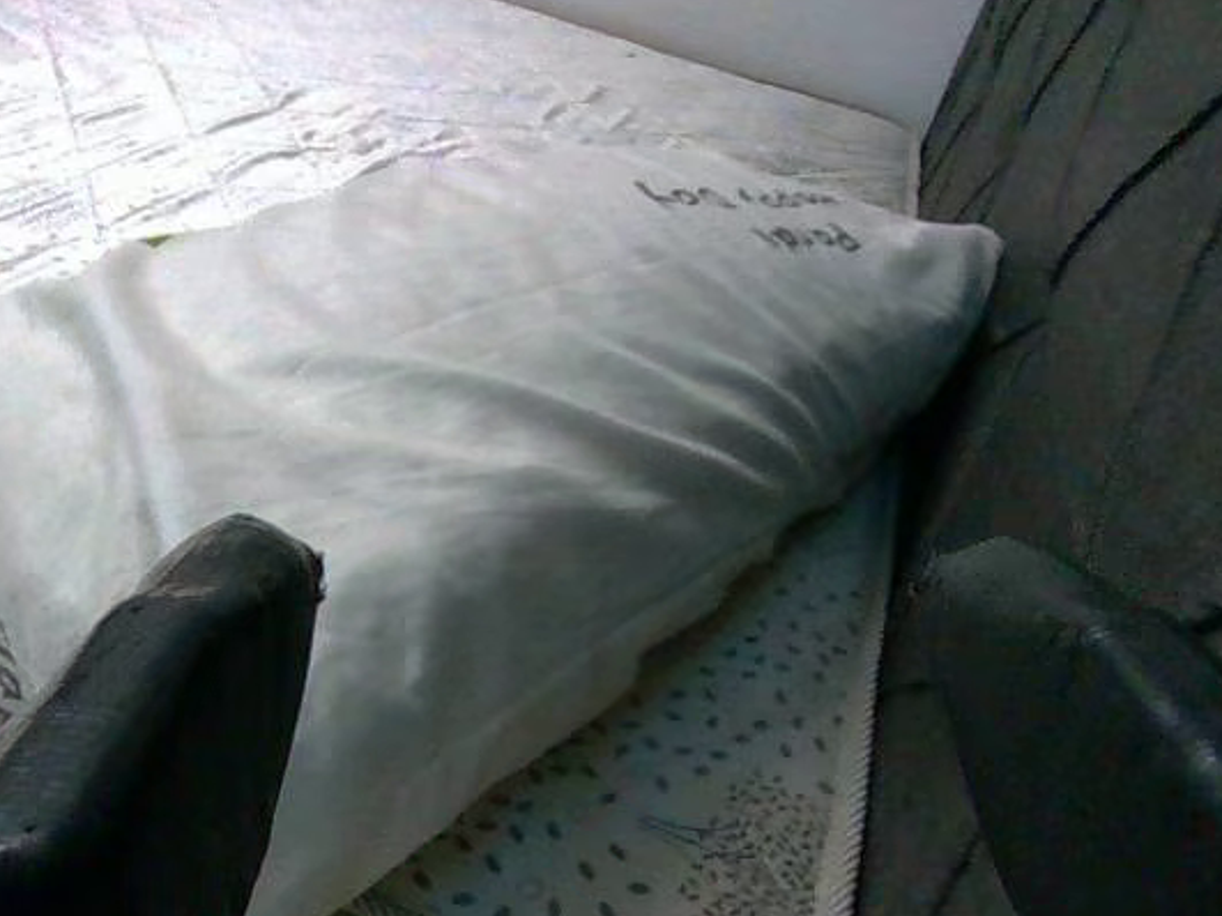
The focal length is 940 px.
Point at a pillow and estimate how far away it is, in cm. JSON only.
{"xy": [544, 392], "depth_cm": 34.4}
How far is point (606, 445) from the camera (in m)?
0.342
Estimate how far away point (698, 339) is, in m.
0.401
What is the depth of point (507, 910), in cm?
35.6
